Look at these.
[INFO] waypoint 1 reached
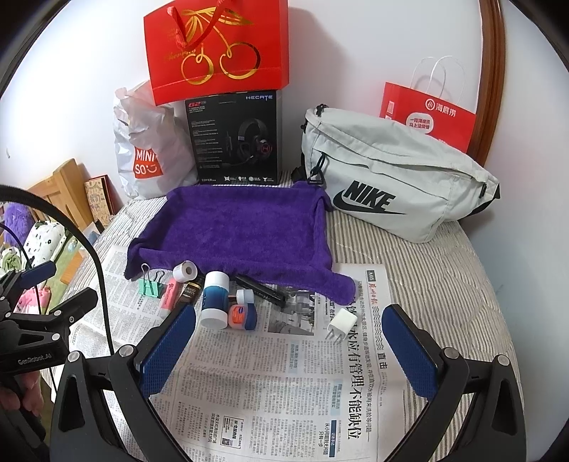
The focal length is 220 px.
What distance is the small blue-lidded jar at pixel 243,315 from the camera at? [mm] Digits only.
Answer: 264
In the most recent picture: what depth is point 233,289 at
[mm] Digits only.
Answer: 314
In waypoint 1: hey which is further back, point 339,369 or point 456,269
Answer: point 456,269
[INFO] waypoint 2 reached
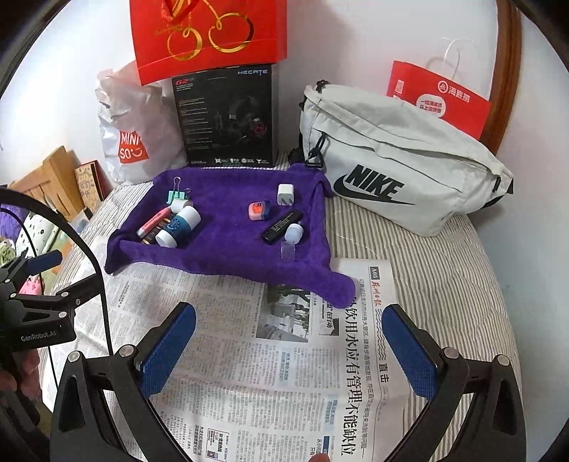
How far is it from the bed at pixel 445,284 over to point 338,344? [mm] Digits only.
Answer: 205
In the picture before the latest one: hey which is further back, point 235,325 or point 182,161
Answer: point 182,161
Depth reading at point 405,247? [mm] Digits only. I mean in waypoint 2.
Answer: 327
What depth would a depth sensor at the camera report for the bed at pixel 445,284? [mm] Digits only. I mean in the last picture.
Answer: 280
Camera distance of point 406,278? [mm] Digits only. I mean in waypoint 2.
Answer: 288
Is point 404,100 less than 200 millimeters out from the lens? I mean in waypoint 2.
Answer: No.
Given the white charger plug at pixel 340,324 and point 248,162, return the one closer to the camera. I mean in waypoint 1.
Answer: white charger plug at pixel 340,324
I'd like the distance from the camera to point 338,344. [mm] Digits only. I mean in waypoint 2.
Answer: 228
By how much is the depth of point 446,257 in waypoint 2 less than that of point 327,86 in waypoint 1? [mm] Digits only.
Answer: 108
